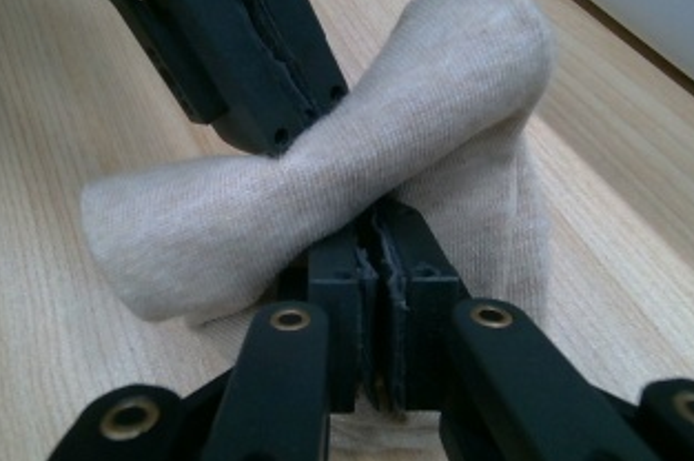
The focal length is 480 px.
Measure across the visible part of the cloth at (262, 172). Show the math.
True span ≈ 7.6 cm
Edge pixels: (84, 194), (524, 140)
Apparent span = √((524 − 84)² + (194 − 140)²) = 443 px
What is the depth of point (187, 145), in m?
0.14
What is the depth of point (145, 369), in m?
0.11
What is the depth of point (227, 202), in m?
0.07
